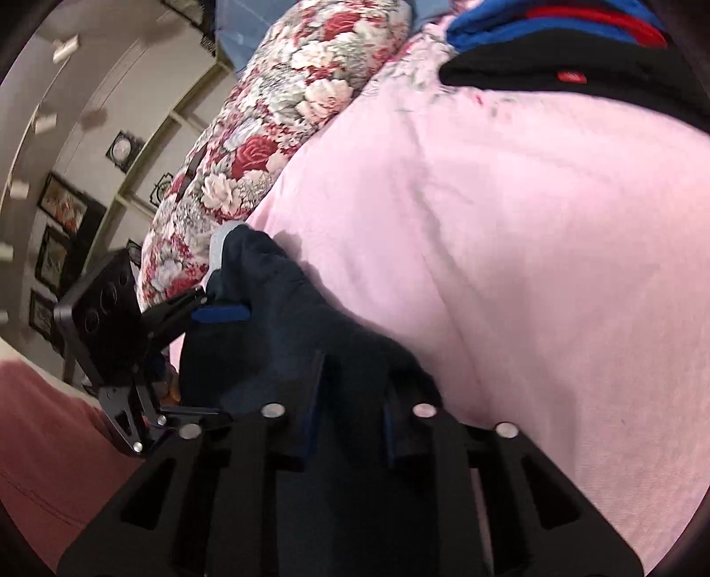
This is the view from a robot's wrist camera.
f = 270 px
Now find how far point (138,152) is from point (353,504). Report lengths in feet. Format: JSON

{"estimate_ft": 8.4}

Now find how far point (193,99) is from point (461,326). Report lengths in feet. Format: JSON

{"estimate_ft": 8.1}

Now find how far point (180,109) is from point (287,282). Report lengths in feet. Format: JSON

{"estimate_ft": 7.7}

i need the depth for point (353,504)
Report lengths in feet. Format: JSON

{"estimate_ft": 0.3}

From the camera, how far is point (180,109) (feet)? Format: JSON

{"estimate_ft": 4.9}

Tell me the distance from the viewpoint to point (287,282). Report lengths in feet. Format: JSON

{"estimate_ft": 0.7}

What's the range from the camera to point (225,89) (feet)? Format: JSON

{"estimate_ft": 5.2}

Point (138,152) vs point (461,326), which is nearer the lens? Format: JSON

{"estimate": "point (461,326)"}

